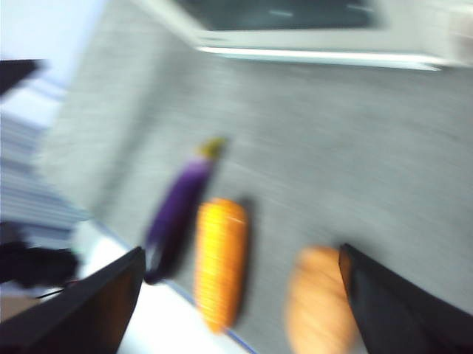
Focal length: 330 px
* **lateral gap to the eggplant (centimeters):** 8.1 to the left
